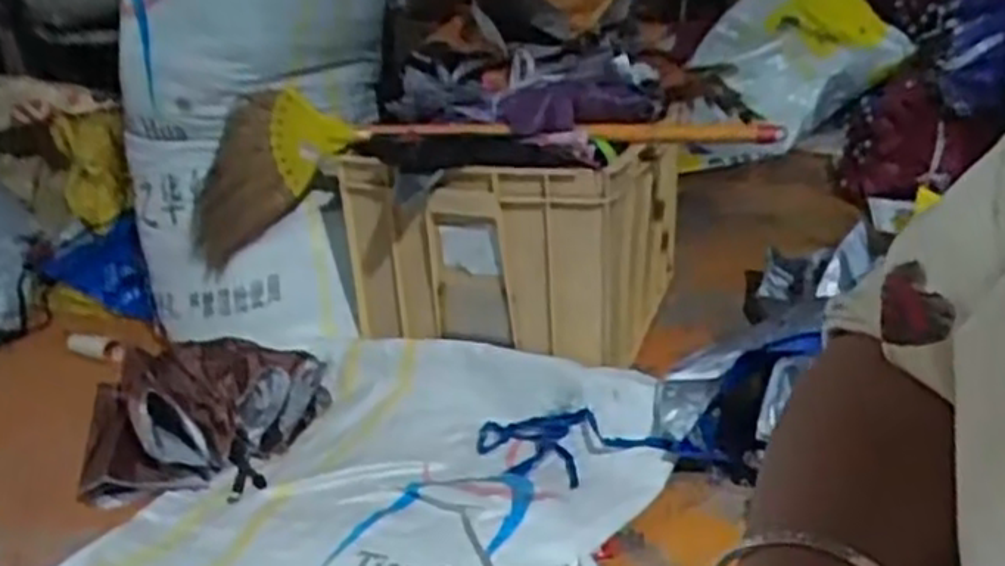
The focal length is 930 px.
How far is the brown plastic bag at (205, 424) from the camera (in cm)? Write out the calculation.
Edge pixels: (89, 427), (328, 405)
Actual span ≈ 33.6 cm
Apparent span = √((328 − 89)² + (427 − 405)²) = 240 px
Distance from the camera = focal length × actual span ÷ apparent span = 930 × 33.6 ÷ 240 = 130.2 cm
